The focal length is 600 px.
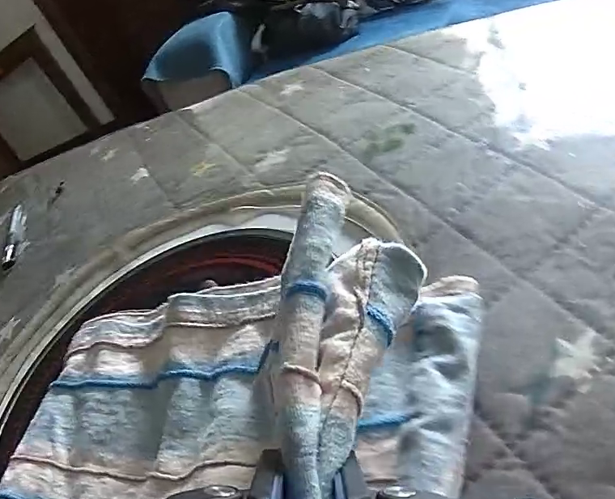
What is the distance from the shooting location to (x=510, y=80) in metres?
0.353

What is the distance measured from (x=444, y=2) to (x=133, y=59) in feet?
5.794

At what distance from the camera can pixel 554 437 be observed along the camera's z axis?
0.573 ft

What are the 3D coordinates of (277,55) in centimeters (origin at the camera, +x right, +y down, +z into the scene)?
(-7.7, -51.7, 154.1)

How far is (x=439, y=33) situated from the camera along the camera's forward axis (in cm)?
45.7

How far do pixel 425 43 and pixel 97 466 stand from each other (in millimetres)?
387

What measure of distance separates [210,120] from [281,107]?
85mm

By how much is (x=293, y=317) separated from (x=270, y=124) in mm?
338

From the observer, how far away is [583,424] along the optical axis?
0.173 metres

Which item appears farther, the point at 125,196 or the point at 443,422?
the point at 125,196

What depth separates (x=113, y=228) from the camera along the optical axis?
450 mm

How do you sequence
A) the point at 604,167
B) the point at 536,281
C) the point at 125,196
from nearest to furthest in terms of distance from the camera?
the point at 536,281 → the point at 604,167 → the point at 125,196

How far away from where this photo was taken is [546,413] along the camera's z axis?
18.3 centimetres

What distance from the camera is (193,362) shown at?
20.6cm

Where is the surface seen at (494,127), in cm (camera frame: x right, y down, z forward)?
(10.4, -7.0, 32.2)

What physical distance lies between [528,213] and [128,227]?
0.965ft

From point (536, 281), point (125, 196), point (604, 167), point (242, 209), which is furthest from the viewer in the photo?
point (125, 196)

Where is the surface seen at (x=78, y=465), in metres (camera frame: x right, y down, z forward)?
(-0.089, 0.082, 0.211)

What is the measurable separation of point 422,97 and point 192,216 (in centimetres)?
17.3

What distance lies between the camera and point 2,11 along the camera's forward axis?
8.150ft

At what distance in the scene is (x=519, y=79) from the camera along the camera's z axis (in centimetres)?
35.0

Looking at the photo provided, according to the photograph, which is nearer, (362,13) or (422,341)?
(422,341)

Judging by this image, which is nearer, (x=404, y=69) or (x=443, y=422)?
(x=443, y=422)
